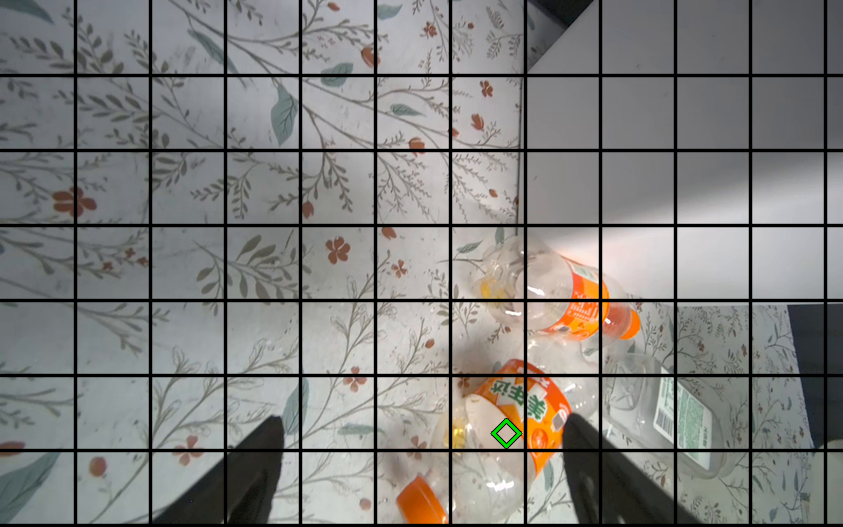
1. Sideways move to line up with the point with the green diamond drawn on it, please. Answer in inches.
right: 2.0 inches
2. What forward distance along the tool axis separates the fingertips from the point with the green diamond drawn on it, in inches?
1.9 inches
